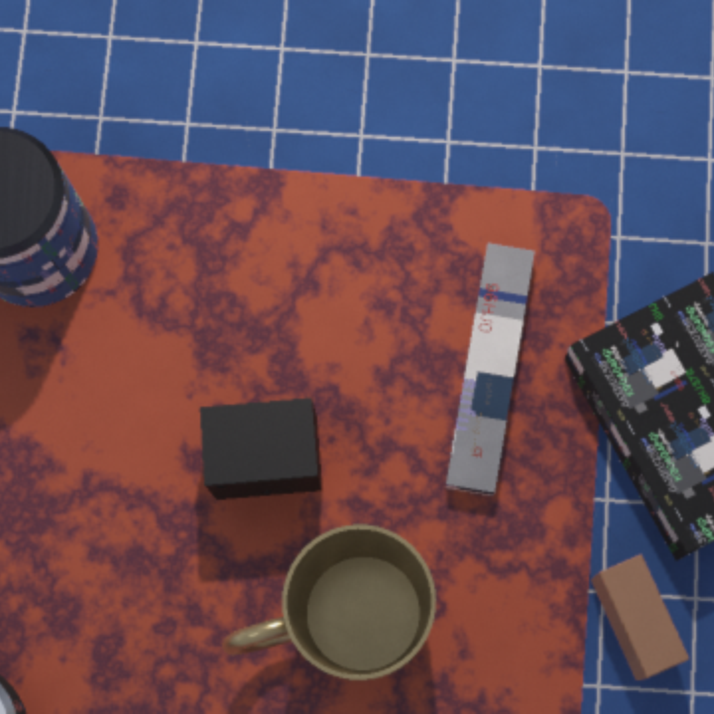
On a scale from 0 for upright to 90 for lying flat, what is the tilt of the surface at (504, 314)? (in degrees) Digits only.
90
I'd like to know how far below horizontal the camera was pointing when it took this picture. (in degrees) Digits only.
77
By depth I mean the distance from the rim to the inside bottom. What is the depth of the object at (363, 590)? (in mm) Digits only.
87
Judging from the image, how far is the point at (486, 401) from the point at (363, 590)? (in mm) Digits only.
128
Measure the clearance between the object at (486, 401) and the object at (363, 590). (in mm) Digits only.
50
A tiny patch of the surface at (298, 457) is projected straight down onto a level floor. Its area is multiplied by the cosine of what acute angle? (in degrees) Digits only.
0
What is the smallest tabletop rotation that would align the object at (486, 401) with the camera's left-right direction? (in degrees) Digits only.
80
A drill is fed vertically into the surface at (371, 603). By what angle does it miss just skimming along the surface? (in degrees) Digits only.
90
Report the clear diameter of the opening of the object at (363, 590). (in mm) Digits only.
74
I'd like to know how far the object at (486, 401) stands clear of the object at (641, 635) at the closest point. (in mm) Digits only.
73
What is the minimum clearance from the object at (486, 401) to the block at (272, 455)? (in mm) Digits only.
71
